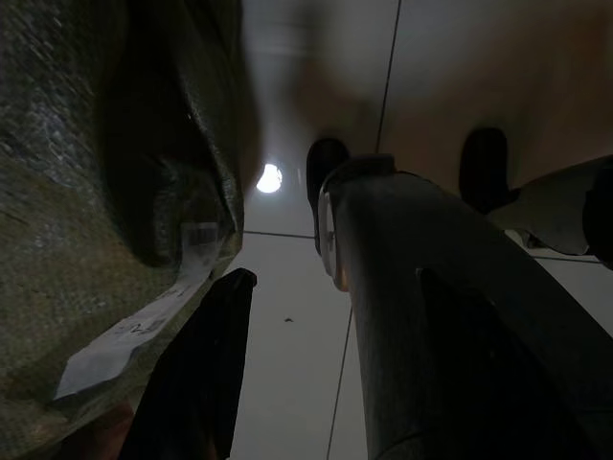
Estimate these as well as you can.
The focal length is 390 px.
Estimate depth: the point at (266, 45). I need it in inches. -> 20.6in
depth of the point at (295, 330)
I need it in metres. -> 0.690m
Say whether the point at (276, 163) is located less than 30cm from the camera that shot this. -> no
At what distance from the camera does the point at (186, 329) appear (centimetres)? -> 8.0cm
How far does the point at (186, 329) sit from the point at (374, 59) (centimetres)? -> 54.7cm
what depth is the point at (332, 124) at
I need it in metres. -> 0.572m
